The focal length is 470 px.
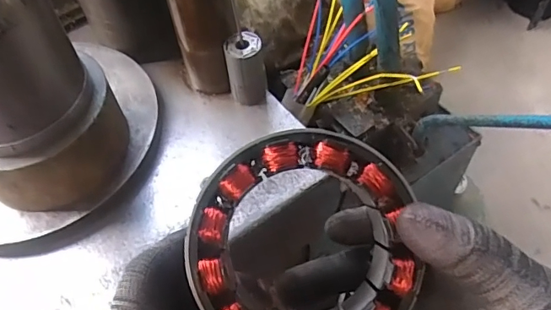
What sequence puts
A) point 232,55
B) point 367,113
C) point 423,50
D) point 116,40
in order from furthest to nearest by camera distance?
point 423,50, point 367,113, point 116,40, point 232,55

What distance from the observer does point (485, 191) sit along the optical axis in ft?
3.134

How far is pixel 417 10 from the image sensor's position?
1003 millimetres

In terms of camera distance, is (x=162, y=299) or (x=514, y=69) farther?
(x=514, y=69)

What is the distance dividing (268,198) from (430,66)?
2.677 feet

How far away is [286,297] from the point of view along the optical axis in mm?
277

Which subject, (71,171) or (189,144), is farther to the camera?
(189,144)

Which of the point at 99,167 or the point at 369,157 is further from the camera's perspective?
the point at 99,167

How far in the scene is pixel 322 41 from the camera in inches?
24.27

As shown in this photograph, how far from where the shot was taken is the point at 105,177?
0.440 meters

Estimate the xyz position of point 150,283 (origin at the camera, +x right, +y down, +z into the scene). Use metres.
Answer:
(-0.061, 0.062, 0.227)

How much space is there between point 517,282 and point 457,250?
2.7cm

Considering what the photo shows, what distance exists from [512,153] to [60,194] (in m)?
0.858

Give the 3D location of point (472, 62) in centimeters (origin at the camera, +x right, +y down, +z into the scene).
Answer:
(45.4, -21.4, 111.8)

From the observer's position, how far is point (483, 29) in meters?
1.222

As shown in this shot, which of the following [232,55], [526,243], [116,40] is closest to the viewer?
[232,55]

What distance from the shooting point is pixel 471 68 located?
3.609 feet

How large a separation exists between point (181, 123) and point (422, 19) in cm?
70.5

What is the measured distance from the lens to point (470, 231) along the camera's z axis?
0.202 m

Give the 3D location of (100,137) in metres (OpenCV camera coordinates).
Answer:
(-0.160, -0.016, 0.429)

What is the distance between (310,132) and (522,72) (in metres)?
1.081

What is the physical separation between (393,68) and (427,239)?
0.398m

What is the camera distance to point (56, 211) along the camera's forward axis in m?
0.430
